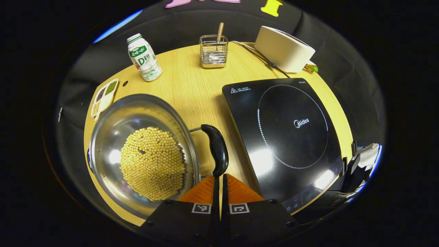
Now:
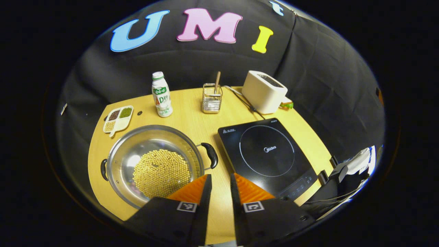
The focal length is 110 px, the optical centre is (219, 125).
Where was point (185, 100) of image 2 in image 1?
[179, 58]
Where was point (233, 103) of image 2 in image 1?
[244, 57]
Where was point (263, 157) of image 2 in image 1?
[289, 135]
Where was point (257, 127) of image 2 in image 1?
[281, 86]
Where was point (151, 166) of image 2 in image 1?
[137, 152]
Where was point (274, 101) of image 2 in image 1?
[300, 58]
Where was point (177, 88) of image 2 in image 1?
[170, 49]
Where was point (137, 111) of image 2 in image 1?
[123, 82]
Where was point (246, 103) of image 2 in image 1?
[261, 58]
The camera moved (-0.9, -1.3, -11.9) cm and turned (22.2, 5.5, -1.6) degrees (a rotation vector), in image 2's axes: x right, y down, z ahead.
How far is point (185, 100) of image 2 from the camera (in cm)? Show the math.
Match in image 1: (179, 58)
Lens distortion: too large to triangulate
Estimated depth ~ 50.8 cm
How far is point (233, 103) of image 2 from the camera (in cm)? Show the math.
Match in image 1: (244, 57)
Lens distortion: too large to triangulate
Estimated depth ~ 52.7 cm
